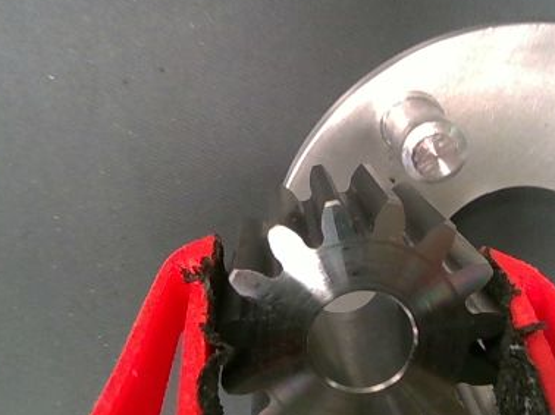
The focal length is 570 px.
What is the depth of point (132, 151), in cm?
15.1
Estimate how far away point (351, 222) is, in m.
0.083
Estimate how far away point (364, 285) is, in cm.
8.0
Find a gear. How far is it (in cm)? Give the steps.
Location: (350, 330)
Edge pixels: (232, 297), (490, 339)
Size in the image = √((490 − 232)² + (339 − 297)²) = 261 px
Real size ≈ 3.8 cm
Depth = focal length × real size / size in the image = 570 × 3.8 / 261 = 8.3 cm
